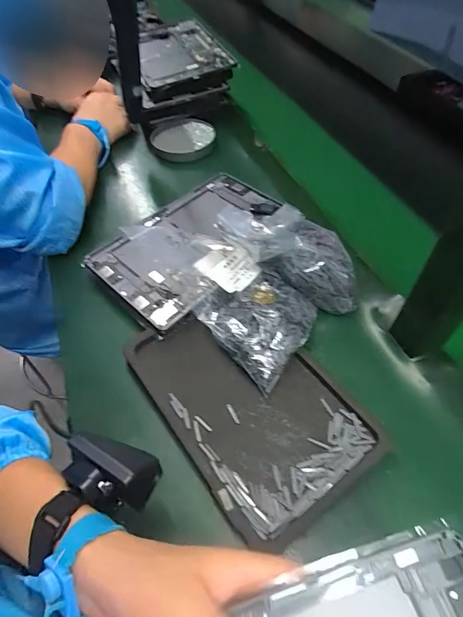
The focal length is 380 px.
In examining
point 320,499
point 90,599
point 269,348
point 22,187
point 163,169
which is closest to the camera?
point 90,599

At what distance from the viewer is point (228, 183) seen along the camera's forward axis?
57.7 cm

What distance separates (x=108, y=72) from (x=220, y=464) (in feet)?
2.55

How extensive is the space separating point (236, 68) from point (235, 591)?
0.76 meters

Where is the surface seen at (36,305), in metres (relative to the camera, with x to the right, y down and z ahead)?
(-0.384, -0.005, 0.756)

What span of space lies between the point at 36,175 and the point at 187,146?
0.30 meters

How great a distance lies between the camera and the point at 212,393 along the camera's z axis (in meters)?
0.38

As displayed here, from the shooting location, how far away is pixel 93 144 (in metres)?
0.65

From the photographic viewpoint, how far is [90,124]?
63.8cm

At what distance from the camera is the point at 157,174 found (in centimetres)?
66.5

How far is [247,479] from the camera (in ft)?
1.10

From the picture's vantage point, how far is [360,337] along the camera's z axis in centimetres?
42.6

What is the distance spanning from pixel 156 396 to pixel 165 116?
541 millimetres

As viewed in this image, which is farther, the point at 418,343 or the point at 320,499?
the point at 418,343

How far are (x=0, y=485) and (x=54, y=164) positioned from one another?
0.38 metres

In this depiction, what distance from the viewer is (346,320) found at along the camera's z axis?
1.453 ft

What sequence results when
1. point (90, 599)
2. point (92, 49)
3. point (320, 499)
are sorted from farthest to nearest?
point (92, 49)
point (320, 499)
point (90, 599)

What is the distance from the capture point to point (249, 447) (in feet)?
1.16

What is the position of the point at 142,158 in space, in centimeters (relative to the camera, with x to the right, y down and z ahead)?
(-15.4, -26.1, 66.5)

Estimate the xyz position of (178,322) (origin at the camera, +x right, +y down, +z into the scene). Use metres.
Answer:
(-0.059, 0.015, 0.427)

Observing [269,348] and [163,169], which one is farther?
[163,169]

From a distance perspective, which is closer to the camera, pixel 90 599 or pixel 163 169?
pixel 90 599

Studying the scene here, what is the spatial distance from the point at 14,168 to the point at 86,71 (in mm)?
479
